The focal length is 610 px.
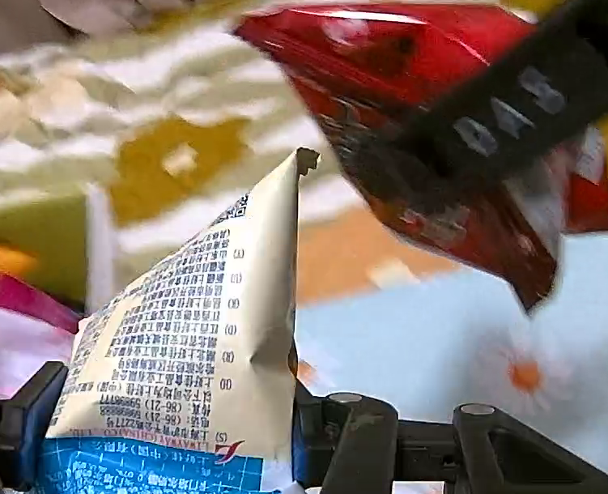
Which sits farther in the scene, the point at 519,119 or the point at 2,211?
the point at 2,211

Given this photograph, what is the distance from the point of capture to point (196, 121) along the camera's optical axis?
0.911 m

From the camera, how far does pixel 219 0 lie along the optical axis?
1.209m

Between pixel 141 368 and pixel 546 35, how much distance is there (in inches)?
3.72

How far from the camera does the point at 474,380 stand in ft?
1.159

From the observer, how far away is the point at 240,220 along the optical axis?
0.117m

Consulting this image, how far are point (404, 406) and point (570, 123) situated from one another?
27.5 cm

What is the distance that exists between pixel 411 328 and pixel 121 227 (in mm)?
520

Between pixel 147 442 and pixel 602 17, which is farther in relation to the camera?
pixel 147 442

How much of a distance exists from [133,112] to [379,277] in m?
0.570

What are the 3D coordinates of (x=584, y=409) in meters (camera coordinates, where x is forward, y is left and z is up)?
(0.326, -0.173, -0.094)

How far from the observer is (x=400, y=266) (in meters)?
0.656

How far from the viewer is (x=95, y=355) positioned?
11.5cm

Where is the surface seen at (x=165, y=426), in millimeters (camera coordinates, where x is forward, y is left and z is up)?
(107, 25, -34)

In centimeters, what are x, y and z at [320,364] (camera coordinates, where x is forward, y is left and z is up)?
(37.8, -1.2, -7.4)

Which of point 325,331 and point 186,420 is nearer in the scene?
point 186,420

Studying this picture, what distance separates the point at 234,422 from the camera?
0.351ft

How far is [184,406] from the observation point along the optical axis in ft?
0.351

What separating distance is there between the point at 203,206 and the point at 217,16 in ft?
1.794

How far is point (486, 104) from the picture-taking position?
0.347 feet

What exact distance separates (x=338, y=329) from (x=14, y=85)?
3.052ft

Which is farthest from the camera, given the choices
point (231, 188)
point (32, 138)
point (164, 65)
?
point (164, 65)

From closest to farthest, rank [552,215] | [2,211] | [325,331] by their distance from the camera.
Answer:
[552,215] → [2,211] → [325,331]
